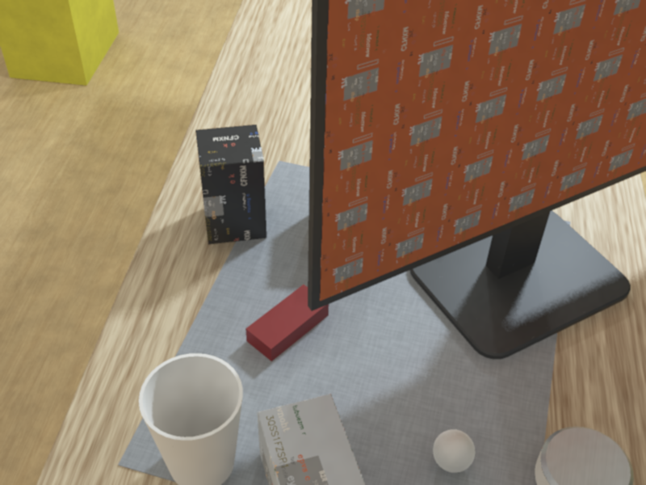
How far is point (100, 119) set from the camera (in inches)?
85.83

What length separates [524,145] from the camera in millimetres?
785

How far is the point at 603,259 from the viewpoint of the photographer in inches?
38.48

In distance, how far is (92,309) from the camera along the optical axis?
5.628ft

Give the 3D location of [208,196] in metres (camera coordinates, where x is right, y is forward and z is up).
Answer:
(-0.132, 0.939, 0.054)

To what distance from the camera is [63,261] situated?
1.812 metres

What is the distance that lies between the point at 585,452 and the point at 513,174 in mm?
274

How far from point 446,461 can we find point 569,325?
245 millimetres

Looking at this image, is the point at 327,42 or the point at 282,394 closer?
the point at 327,42

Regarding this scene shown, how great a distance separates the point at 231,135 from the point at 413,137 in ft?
1.030

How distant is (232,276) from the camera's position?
3.147ft

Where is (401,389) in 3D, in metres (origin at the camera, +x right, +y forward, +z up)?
(0.082, 0.852, -0.153)

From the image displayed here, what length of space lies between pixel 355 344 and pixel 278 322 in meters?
0.088

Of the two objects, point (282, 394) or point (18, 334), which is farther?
point (18, 334)

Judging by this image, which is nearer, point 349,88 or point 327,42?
point 327,42

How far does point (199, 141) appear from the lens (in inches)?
36.95

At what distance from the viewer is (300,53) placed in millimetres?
1301
